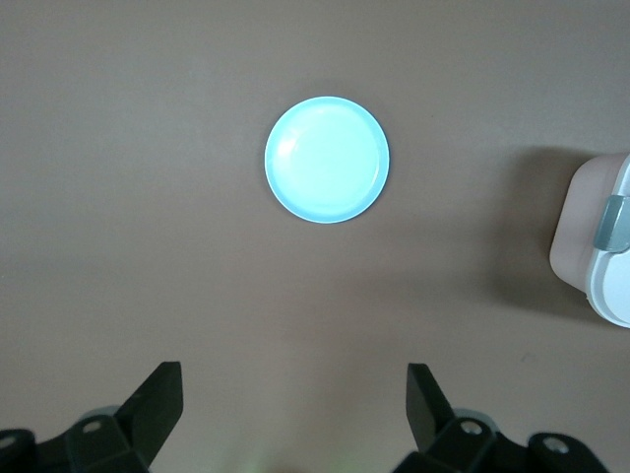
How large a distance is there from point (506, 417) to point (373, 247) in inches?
14.91

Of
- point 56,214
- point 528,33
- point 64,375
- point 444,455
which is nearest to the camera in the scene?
point 444,455

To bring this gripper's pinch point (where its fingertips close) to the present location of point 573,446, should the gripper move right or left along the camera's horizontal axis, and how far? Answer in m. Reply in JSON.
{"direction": "right", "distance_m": 0.074}

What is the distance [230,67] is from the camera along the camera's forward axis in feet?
1.857

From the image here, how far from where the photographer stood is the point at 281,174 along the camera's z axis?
584 millimetres

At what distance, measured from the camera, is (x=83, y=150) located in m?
0.594

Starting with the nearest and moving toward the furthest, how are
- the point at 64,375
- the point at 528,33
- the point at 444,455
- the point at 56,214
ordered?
the point at 444,455 < the point at 528,33 < the point at 56,214 < the point at 64,375

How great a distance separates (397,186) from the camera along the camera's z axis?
1.932 ft

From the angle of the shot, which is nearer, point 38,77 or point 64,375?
point 38,77

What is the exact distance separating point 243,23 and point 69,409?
71.4 cm

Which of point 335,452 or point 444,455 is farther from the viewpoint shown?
point 335,452

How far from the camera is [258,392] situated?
65.7 centimetres

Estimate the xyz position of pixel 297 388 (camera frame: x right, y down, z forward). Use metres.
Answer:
(-0.035, 0.254, 0.654)

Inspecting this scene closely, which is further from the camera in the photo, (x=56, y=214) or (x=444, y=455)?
(x=56, y=214)

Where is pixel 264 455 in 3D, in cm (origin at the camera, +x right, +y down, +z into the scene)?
(-9.7, 38.5, 67.9)

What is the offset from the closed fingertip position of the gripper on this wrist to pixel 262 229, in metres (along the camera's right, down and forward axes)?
(-0.078, -0.081, 0.443)

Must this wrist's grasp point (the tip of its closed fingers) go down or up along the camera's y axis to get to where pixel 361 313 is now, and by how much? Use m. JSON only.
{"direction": "down", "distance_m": 0.058}

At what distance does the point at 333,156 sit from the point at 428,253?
0.705 ft

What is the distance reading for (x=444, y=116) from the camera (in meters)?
0.569

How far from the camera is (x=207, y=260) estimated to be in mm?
619

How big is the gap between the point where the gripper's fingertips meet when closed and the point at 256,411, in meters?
0.561

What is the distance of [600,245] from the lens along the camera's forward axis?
44.3cm

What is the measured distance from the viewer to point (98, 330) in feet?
2.121

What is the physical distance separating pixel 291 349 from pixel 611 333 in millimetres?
527

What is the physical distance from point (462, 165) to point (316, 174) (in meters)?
0.223

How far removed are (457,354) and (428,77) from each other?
1.450 ft

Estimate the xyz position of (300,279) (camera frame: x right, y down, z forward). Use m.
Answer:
(-0.028, 0.062, 0.619)
